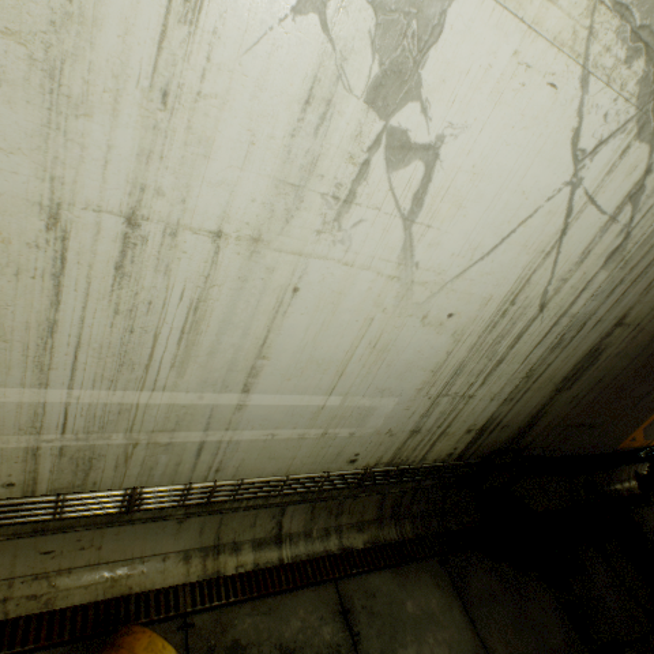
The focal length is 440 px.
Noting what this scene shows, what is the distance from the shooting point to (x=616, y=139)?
286cm

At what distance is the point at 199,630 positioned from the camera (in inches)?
154

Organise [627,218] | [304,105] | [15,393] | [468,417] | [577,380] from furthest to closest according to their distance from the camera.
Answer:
[577,380] → [468,417] → [627,218] → [15,393] → [304,105]

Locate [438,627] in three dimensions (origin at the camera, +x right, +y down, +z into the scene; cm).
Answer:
(119, 318, 470)

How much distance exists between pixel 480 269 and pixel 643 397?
4.76 meters

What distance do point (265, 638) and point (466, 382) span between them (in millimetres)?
2950

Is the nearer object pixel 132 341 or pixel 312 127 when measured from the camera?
pixel 312 127

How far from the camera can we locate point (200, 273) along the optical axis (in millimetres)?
2553

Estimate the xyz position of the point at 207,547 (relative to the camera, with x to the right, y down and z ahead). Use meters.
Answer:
(-1.13, 2.10, 4.36)

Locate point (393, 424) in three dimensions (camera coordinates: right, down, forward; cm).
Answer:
(67, 96, 433)

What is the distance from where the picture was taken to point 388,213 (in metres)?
2.68

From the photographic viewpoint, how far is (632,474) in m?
8.34

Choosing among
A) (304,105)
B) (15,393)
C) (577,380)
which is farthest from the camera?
(577,380)

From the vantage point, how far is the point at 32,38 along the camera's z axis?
1673mm

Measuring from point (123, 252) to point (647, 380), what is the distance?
6.64m

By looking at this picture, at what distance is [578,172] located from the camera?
295cm

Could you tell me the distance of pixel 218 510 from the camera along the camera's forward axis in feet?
14.1

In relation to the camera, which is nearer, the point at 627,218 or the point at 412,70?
the point at 412,70

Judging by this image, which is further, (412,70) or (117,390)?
(117,390)

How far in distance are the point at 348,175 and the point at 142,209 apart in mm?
1093

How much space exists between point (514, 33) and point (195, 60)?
1634 millimetres

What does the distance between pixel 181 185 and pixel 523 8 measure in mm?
1965

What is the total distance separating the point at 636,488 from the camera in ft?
27.1
